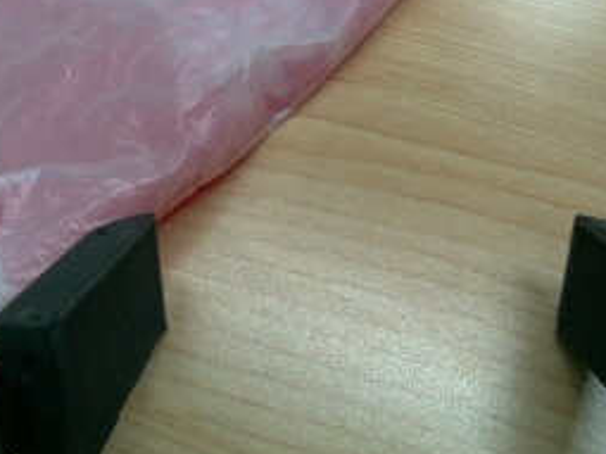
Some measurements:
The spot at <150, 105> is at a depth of 0.129 m.
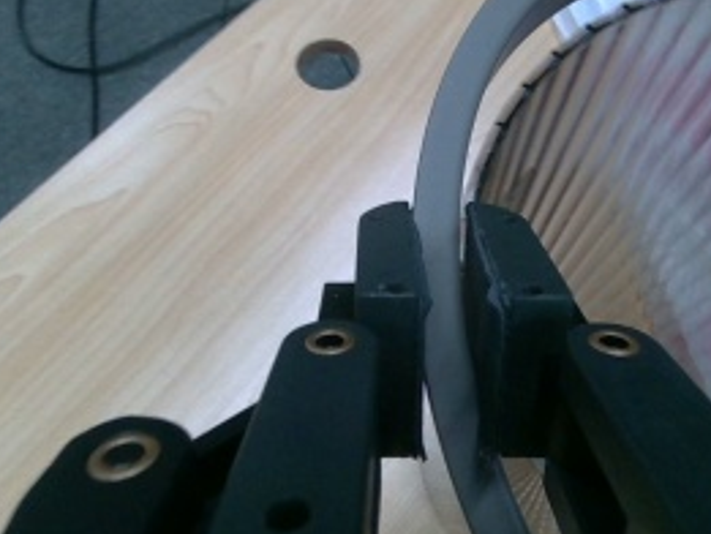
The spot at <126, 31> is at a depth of 1.300 m.
